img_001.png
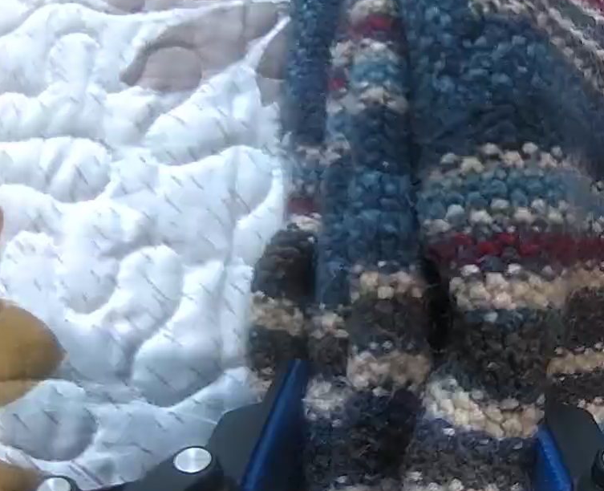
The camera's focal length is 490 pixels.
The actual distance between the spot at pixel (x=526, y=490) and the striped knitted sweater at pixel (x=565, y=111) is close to 7 cm.
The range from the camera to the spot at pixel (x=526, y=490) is 8 cm.
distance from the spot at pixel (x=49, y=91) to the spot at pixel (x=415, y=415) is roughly 13 cm
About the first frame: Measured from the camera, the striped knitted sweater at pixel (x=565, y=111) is 8 cm away.
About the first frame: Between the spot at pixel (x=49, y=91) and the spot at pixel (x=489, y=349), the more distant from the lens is the spot at pixel (x=49, y=91).
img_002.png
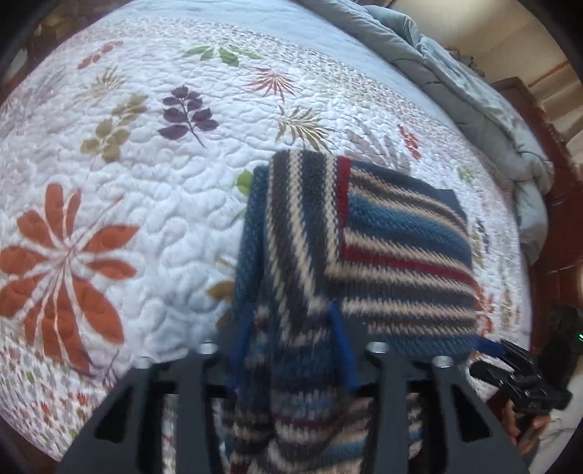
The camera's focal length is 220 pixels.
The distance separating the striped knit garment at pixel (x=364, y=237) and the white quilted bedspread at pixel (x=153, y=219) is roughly 16 cm.
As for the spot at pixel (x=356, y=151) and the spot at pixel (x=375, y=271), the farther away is the spot at pixel (x=356, y=151).
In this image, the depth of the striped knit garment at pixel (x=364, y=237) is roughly 15 cm.
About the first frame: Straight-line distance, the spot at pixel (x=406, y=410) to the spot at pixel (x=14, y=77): 14 cm.
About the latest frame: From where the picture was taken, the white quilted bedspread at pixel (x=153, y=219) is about 15 cm away.
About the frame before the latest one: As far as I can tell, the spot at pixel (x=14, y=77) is 13 cm from the camera.
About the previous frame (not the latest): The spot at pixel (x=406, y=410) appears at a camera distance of 9 cm.
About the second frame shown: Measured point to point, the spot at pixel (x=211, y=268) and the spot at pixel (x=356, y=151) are 23 cm apart.
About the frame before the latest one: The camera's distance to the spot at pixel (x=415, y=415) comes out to 9 cm.
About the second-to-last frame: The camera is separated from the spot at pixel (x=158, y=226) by 13 cm.
